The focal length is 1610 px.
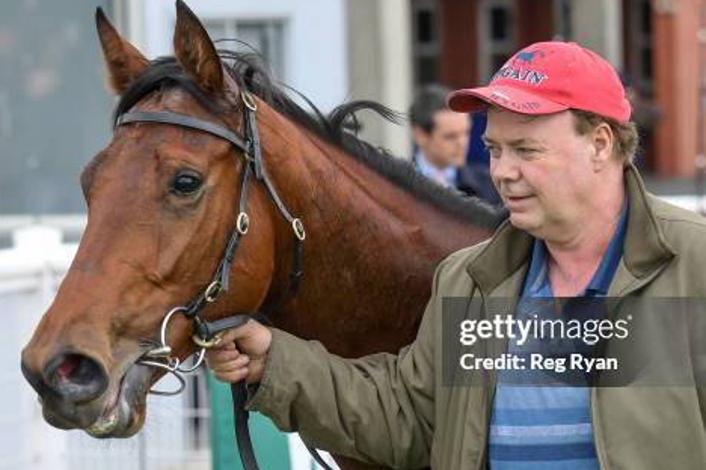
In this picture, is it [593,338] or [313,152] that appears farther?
[313,152]

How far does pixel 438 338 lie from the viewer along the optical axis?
10.2 ft

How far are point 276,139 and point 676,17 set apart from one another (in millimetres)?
24965

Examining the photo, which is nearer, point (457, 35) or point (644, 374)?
point (644, 374)

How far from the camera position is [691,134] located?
92.4ft

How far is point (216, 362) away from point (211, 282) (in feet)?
0.57

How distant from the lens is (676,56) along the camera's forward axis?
2747 cm

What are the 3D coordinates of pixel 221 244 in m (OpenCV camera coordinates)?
(-0.25, 0.02, 3.10)

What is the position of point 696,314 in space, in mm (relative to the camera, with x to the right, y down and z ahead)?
(594, 137, 2788)

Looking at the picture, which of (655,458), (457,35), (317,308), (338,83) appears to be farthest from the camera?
(457,35)

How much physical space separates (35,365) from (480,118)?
499cm

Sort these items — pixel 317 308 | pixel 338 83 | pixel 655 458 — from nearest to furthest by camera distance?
pixel 655 458 → pixel 317 308 → pixel 338 83

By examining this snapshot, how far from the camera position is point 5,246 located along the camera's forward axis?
26.6 ft

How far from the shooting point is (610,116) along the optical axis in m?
2.88

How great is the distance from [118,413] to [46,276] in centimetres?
286

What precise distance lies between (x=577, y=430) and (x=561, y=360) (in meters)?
0.15

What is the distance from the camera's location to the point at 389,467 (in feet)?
11.1

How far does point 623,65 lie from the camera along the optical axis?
28491 millimetres

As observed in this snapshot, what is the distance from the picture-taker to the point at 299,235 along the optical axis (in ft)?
10.8

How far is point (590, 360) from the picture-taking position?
2885 millimetres

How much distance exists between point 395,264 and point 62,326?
91 centimetres

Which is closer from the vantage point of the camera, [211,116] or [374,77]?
[211,116]

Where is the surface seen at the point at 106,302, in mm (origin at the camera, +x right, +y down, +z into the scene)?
(-446, 121, 2917)
